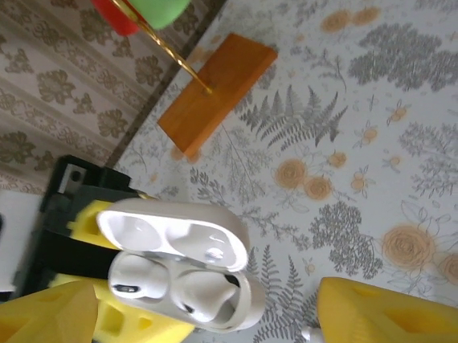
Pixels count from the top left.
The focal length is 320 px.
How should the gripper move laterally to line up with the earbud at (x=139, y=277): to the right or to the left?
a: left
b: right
a
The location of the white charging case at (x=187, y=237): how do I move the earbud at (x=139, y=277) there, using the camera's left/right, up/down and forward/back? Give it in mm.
right by 17 mm; up by 15 mm; back by 5 mm
